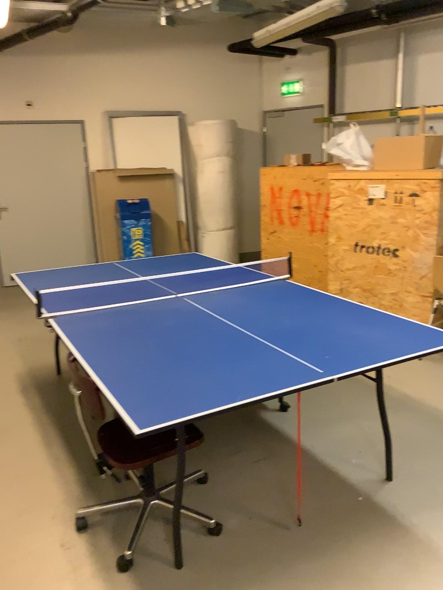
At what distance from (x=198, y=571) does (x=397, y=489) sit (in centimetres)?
103

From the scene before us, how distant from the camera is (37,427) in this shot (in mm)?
3156

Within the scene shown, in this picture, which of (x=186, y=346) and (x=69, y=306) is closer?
(x=186, y=346)

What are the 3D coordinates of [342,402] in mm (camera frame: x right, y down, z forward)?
(766, 682, 3331)

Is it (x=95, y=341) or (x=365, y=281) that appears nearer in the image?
(x=95, y=341)

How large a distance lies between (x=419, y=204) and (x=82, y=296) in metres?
2.67

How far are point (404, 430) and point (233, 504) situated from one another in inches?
46.1

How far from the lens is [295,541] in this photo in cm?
215

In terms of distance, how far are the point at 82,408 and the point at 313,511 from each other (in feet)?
4.77

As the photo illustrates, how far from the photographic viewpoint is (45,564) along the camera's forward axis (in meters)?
2.10

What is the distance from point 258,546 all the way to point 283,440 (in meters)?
0.87

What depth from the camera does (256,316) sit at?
2.68 metres

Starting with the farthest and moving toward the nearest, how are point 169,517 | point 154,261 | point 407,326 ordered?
point 154,261 > point 407,326 > point 169,517

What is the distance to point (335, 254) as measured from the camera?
15.7ft

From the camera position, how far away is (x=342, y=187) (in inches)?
180

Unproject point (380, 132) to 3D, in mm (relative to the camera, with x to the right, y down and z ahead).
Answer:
(1314, -1344, 4352)

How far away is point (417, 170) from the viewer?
408 centimetres

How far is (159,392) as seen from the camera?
6.09 ft

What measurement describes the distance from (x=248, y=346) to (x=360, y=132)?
2858mm

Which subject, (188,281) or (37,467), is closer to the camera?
(37,467)

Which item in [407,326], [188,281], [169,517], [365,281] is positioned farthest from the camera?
[365,281]

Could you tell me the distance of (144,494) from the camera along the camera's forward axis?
2.32m

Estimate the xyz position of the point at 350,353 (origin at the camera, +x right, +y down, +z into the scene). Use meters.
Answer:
(0.53, 0.24, 2.16)
